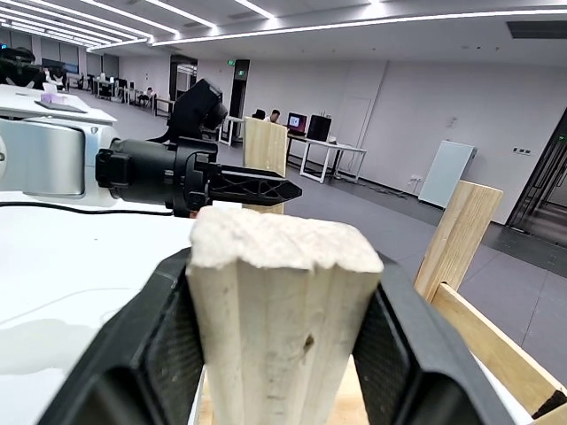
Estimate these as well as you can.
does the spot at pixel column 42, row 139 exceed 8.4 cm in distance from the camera Yes
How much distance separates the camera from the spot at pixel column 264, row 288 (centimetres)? Around 6 cm
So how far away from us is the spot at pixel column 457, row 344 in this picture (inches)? Around 2 in
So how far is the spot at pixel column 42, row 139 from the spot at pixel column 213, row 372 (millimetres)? Around 214 mm
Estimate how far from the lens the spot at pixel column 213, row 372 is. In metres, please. Around 0.08 m
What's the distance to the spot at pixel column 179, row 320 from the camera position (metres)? Around 0.06 m
